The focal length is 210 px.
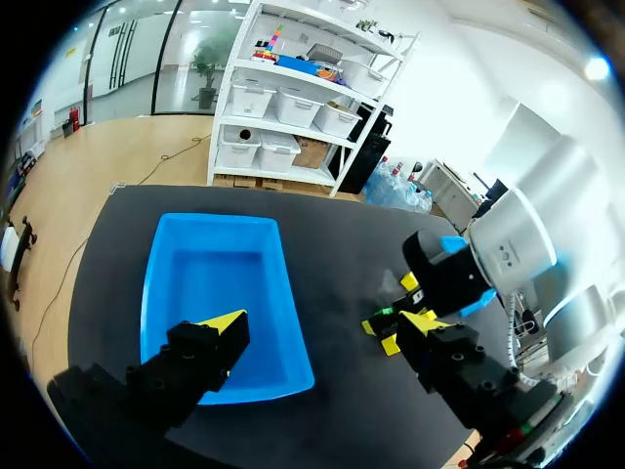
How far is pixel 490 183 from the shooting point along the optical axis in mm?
2388

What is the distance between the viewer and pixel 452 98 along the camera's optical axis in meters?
1.79

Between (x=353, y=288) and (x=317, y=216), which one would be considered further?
(x=317, y=216)

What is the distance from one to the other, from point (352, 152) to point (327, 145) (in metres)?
0.22

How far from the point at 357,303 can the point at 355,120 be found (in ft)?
4.83

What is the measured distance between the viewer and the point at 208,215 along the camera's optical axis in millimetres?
251

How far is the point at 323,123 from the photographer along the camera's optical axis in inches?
53.89

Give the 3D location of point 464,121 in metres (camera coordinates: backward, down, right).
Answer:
(-2.069, -1.689, 2.047)

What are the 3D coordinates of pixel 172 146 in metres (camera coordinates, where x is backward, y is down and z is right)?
(-1.446, -0.898, -1.447)

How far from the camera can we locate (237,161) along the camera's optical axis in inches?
53.87

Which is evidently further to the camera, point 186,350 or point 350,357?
point 350,357

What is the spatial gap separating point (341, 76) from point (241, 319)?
173.0 cm

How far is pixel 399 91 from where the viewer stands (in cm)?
169.0

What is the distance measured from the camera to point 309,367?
0.585ft

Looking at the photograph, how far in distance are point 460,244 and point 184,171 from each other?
1.83 m

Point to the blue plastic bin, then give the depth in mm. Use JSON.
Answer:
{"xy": [220, 283], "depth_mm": 265}

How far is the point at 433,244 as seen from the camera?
235 millimetres

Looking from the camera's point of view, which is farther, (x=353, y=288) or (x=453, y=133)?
(x=453, y=133)
